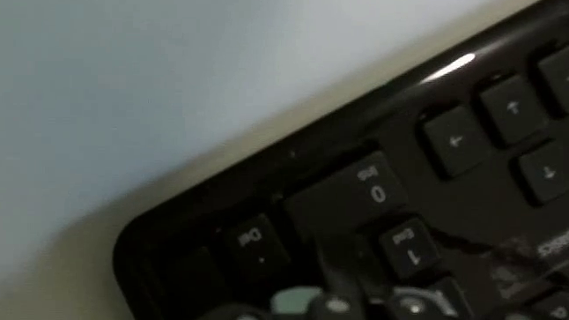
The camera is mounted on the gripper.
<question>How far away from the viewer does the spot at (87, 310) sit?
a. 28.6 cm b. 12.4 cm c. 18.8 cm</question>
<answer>c</answer>
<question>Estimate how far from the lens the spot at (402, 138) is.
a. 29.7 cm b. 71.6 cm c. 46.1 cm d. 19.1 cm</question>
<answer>d</answer>
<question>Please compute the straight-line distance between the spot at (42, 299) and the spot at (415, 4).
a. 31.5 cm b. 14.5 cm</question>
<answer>b</answer>
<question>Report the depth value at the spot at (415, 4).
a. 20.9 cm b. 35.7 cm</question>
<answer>a</answer>
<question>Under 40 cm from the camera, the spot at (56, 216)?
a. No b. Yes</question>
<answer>b</answer>
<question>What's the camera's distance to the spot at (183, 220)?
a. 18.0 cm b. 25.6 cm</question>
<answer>a</answer>
